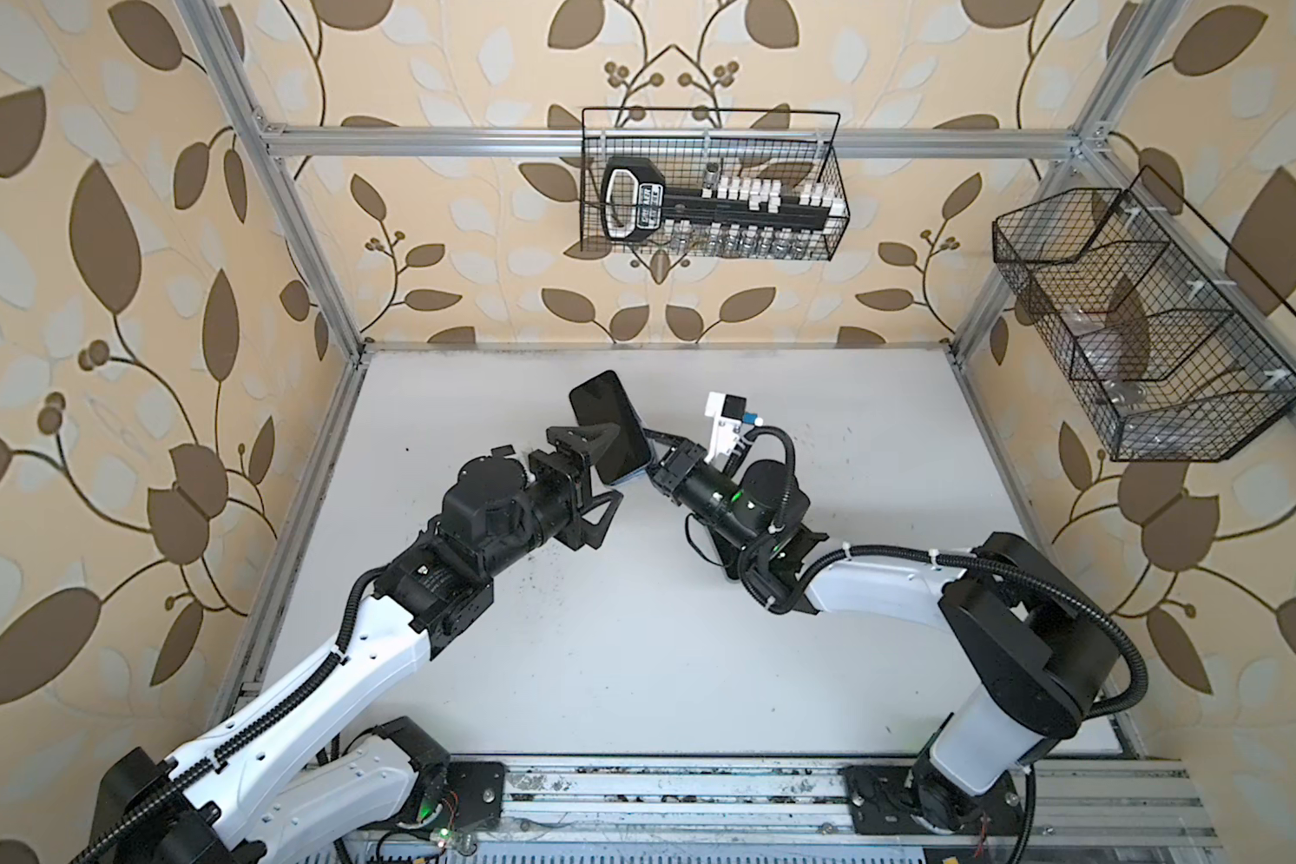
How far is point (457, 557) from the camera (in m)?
0.578
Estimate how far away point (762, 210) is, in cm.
83.0
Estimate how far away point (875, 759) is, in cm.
79.0
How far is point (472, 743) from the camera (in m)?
0.822
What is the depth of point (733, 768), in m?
0.784
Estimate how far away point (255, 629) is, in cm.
94.1
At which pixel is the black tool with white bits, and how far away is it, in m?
(731, 213), 0.839 m
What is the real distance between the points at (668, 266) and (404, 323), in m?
0.515
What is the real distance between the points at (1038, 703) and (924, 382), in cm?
81.6
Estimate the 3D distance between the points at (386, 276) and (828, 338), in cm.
83.7
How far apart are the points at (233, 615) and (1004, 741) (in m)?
0.956
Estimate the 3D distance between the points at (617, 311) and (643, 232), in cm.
31.7
